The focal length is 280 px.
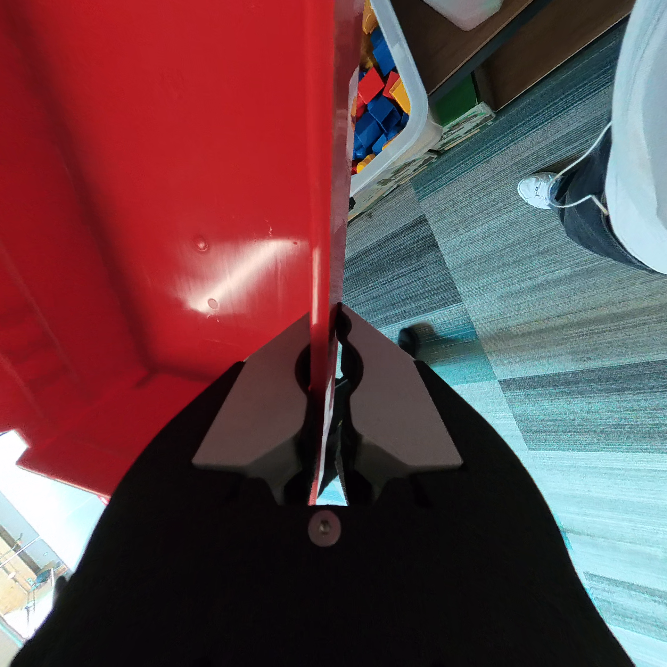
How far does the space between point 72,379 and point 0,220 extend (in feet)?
0.370

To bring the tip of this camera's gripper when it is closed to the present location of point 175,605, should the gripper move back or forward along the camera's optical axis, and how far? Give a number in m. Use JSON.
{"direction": "back", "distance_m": 0.111}

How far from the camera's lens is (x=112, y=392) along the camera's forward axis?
243mm

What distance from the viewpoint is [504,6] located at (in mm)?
442

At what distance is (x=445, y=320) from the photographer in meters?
1.457

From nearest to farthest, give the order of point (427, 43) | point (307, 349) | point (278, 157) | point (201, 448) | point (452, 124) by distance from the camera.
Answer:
point (201, 448) < point (307, 349) < point (278, 157) < point (427, 43) < point (452, 124)

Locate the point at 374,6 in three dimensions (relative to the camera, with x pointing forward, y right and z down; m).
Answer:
(0.295, 0.043, -0.346)

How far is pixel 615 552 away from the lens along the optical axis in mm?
1516

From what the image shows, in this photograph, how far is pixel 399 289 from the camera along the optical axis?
4.981 feet

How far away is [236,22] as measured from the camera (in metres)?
0.124

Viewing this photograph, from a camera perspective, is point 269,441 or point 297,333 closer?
point 269,441

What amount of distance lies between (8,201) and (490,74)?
4.143ft

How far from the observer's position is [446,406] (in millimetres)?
79

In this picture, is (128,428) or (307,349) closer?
(307,349)

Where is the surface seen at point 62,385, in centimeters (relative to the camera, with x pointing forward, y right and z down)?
(20.7, -20.1, 3.8)

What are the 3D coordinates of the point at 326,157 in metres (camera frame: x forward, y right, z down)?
(0.071, -0.002, -0.044)

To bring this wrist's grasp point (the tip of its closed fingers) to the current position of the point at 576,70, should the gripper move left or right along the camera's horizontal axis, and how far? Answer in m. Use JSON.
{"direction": "right", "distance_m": 0.755}

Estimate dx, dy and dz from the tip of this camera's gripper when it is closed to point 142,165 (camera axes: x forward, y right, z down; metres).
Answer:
(0.018, -0.116, -0.088)

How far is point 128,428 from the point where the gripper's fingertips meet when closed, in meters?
0.200

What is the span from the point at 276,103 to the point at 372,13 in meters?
0.473

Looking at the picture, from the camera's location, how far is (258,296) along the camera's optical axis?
195mm

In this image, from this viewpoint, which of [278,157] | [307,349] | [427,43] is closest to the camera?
[307,349]

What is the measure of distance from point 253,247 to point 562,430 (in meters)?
1.770

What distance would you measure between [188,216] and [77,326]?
12.5 cm

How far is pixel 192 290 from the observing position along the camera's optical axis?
208mm

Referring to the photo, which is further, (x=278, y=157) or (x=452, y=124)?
(x=452, y=124)

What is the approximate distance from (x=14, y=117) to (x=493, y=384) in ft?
5.597
